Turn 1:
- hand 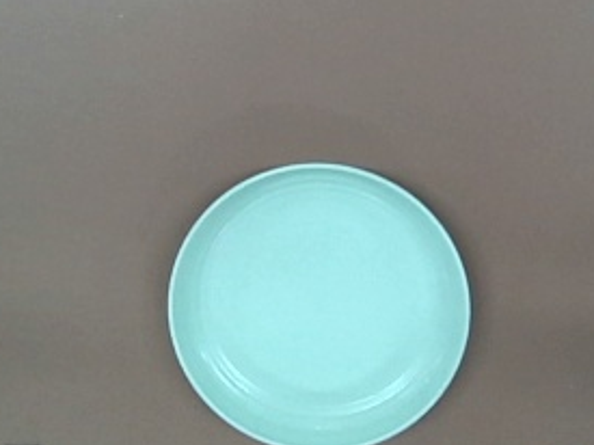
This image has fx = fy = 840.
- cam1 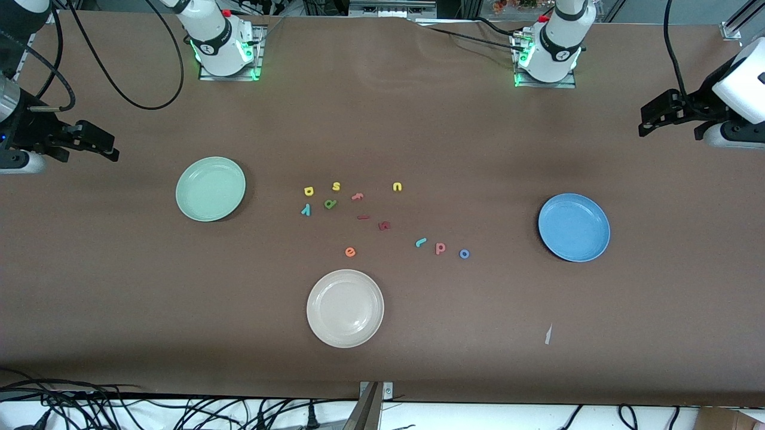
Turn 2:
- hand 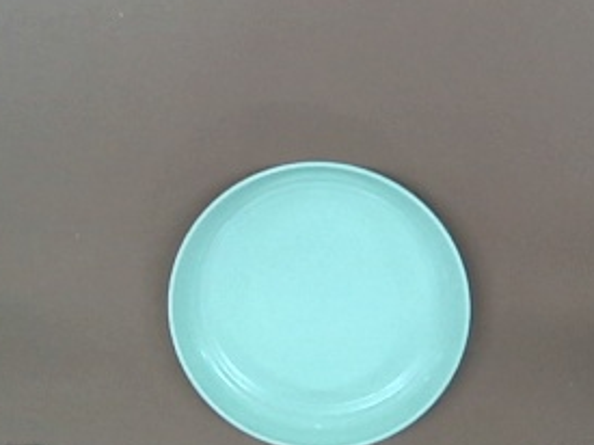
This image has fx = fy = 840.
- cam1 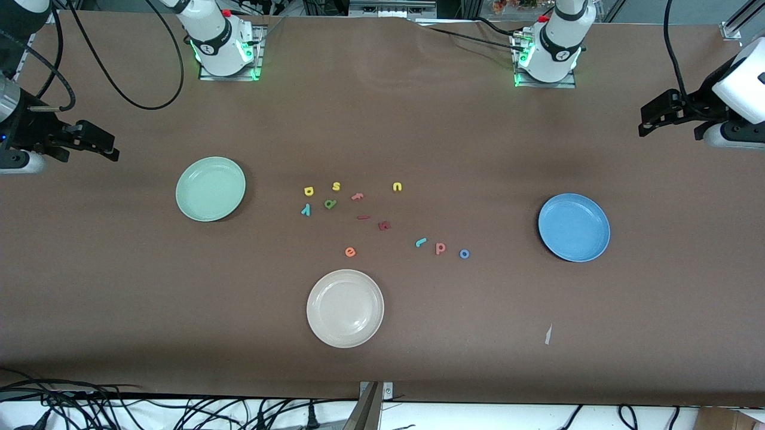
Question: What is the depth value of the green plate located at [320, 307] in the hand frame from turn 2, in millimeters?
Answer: Estimated at 572 mm.

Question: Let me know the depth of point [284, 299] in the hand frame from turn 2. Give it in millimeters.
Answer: About 573 mm.

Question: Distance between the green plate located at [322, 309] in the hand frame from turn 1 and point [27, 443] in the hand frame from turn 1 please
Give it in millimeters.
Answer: They're about 239 mm apart.

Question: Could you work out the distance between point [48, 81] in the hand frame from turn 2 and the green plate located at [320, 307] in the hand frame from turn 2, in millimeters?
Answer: Straight line: 237 mm.

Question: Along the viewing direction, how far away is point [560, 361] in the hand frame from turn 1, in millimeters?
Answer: About 565 mm from the camera.

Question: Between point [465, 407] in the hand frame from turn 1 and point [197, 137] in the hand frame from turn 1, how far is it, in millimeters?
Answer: Just about 260 mm.

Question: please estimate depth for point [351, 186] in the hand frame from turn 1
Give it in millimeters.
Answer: Somewhere near 545 mm.

